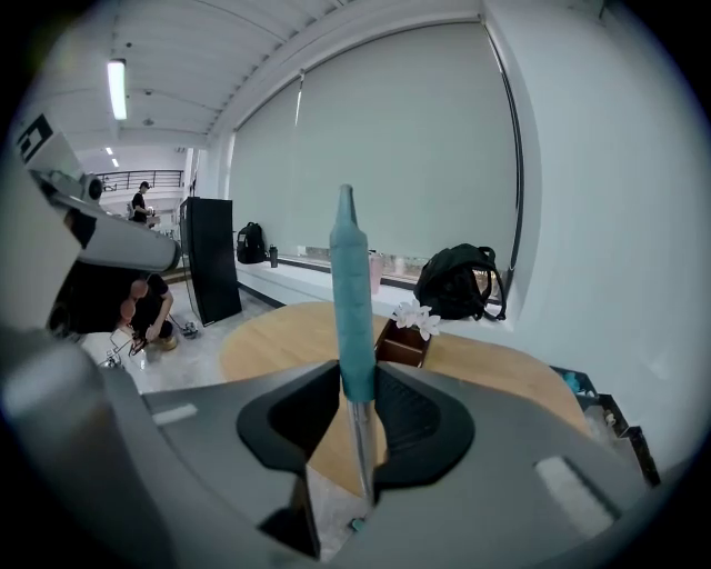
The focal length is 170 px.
Estimate depth: the spot at pixel (221,225). A rough figure will do. Don't use digits.

one thousand one hundred sixteen millimetres

Is the spot at pixel (372,391) nearer than 200 millimetres to the camera or not?

yep

how far away is the spot at pixel (264,226) from the camera in this shot
A rough figure will do. Don't use digits.

one thousand seven hundred five millimetres

i need the depth for the spot at pixel (350,407)
A rough figure will do. Don't use digits.

ninety-seven millimetres

